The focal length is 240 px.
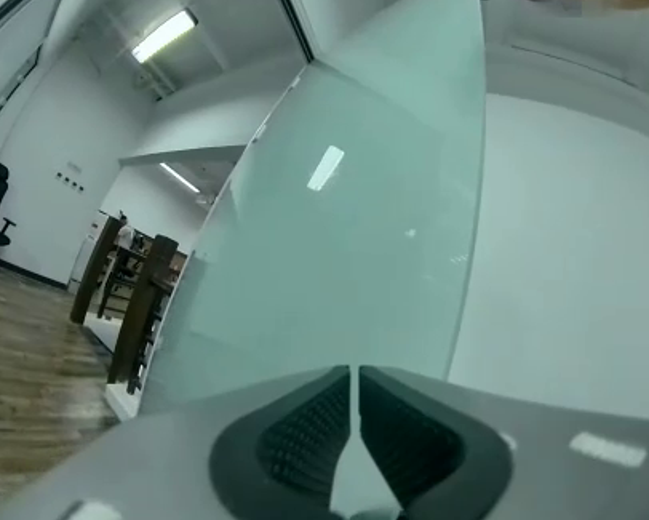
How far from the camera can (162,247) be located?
141.6 centimetres

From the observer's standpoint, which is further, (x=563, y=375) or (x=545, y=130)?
(x=545, y=130)

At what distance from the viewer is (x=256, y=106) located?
164.2 cm

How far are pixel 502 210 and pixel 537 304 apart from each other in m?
0.32

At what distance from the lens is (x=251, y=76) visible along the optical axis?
6.133ft

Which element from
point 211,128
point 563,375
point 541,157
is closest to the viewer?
point 563,375

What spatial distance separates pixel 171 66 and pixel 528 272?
12.592 feet

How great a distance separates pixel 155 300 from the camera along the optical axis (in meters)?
1.38

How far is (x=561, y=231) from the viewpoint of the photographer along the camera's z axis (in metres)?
0.56

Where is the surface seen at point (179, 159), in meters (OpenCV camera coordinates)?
(-1.345, -0.900, 1.984)

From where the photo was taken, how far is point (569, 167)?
591mm

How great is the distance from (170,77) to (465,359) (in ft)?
12.99

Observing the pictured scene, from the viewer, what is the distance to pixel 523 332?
538mm

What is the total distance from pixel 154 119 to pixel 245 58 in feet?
4.45

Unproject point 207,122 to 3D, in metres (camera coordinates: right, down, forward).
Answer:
(-1.039, -1.162, 1.834)

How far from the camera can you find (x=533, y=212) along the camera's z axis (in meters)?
0.61

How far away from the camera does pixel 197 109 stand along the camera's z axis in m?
2.01

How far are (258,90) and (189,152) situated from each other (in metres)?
0.77

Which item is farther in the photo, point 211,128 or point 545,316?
point 211,128

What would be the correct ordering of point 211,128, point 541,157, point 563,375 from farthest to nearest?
1. point 211,128
2. point 541,157
3. point 563,375

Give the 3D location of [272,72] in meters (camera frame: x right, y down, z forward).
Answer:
(-0.494, -1.608, 1.768)

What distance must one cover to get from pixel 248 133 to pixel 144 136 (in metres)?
1.87
